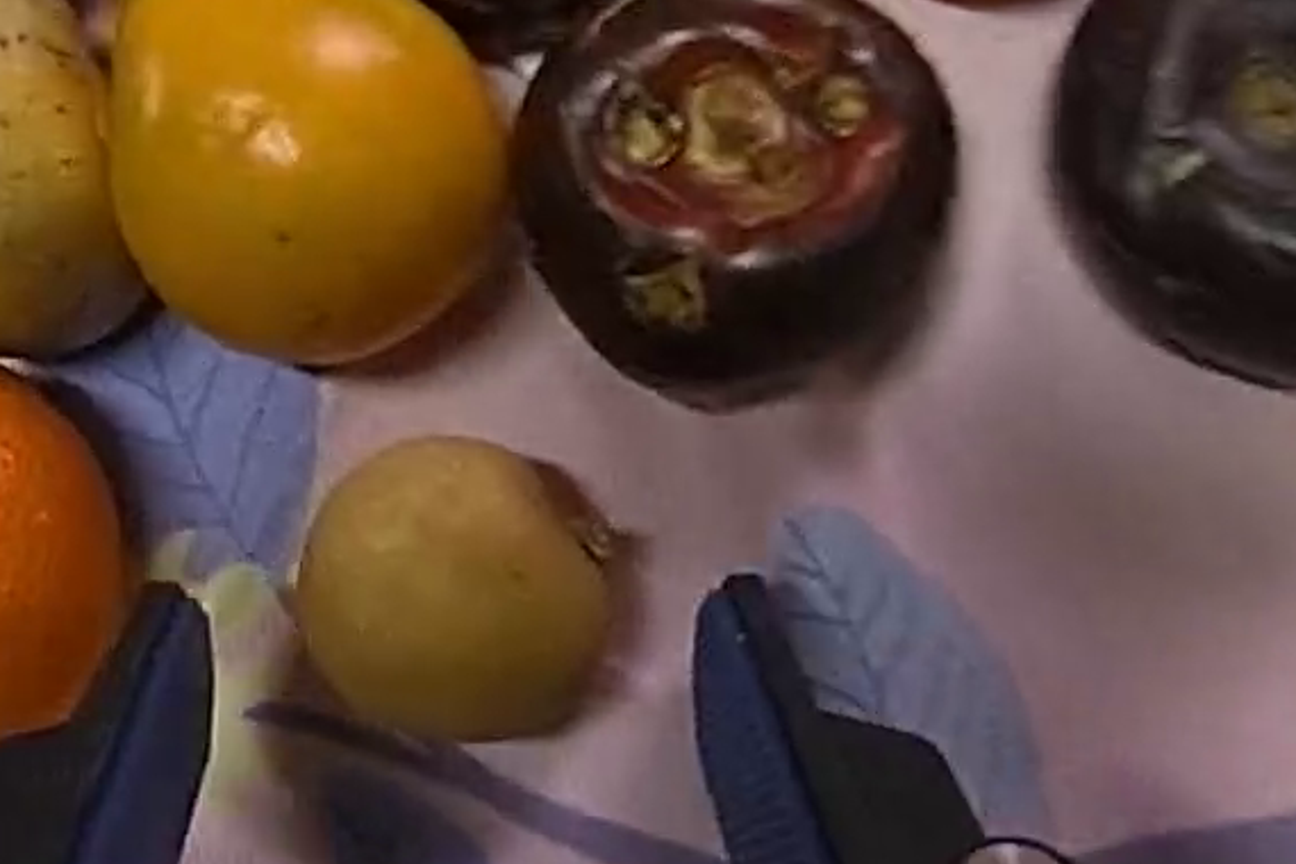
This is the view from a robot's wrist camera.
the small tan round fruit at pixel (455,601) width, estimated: 2.8 cm
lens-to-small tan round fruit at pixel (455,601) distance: 11.7 cm
